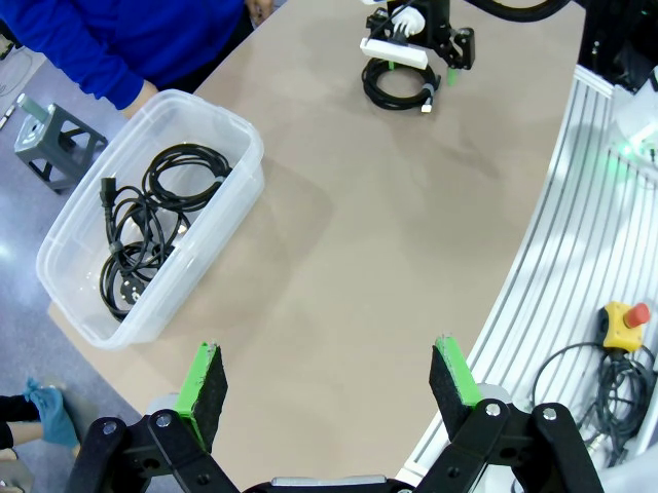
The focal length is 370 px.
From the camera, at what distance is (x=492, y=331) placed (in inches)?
22.92

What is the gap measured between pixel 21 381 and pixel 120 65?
1798 mm

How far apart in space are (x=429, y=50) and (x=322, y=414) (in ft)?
2.023

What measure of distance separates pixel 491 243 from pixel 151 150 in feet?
1.685

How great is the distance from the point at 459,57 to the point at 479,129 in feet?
0.423

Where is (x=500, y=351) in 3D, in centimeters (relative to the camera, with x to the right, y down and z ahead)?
(29.2, 16.3, 56.9)

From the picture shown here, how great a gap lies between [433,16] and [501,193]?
0.264m

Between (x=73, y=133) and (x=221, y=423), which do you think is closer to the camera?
(x=221, y=423)

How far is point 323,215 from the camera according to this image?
51.2 centimetres

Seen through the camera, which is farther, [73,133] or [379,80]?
[73,133]

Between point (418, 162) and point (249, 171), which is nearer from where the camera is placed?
point (249, 171)

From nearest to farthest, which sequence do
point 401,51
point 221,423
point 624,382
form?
point 401,51 → point 221,423 → point 624,382

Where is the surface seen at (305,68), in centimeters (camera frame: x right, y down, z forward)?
(-3.7, -32.9, 59.8)

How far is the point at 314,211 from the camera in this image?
0.515 m

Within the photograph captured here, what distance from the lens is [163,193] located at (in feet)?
1.537

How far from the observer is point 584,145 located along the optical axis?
25.99 inches

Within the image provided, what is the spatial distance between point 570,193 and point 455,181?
331mm

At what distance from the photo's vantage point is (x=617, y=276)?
22.67 inches

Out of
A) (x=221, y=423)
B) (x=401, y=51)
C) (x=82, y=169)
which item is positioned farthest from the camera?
(x=82, y=169)

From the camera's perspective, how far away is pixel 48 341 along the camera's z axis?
4.769 ft

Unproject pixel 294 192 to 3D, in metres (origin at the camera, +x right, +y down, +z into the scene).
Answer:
(-0.046, -0.090, 0.527)

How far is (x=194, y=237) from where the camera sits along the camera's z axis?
40.0 centimetres

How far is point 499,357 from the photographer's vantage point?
56.6cm
